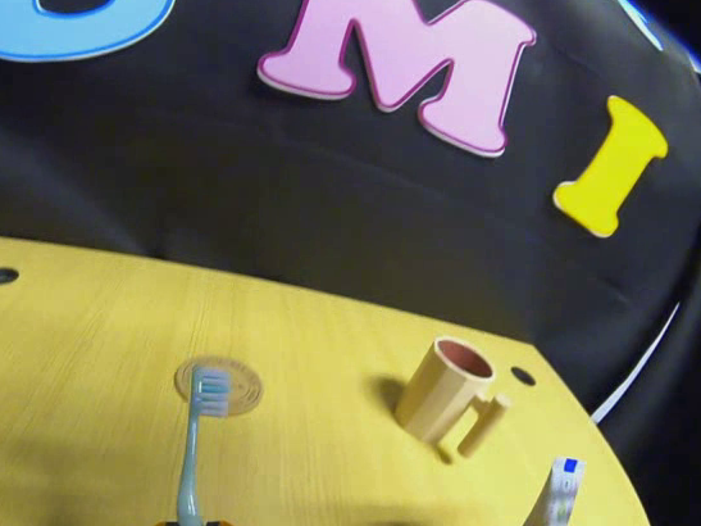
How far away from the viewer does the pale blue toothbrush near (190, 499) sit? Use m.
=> 0.115 meters
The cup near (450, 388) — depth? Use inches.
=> 15.4 inches
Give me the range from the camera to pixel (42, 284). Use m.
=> 0.418 meters
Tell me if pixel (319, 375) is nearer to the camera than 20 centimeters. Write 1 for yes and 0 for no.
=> 0
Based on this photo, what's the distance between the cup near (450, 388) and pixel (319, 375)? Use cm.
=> 15.6 centimeters
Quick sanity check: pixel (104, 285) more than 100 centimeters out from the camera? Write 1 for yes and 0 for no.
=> 0
